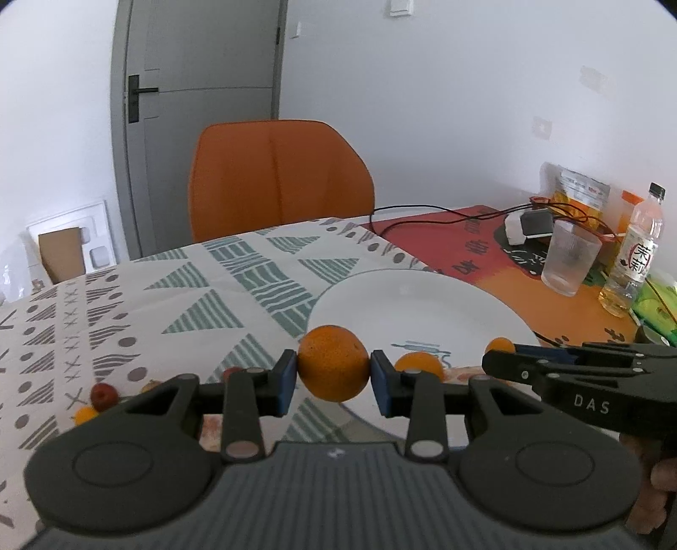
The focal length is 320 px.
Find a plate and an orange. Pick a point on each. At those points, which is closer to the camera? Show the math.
Plate: at (398, 312), depth ≈ 30.2 cm
Orange: at (332, 363), depth ≈ 13.9 cm
Compare the depths: 13.9 < 30.2
Closer to the camera: orange
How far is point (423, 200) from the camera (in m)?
0.971
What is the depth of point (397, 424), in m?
0.179
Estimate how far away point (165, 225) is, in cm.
141.5
